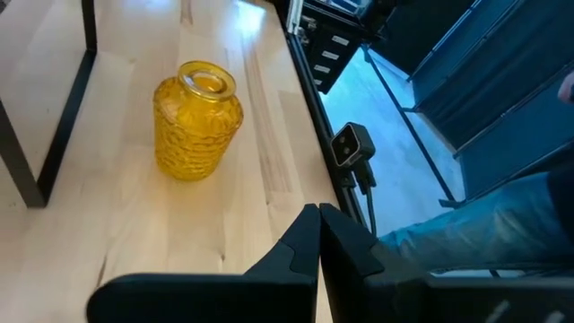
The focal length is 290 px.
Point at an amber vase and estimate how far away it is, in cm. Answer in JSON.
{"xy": [198, 112], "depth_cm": 22.8}
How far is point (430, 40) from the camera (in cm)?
273.7
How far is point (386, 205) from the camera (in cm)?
162.0
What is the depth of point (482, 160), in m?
2.154
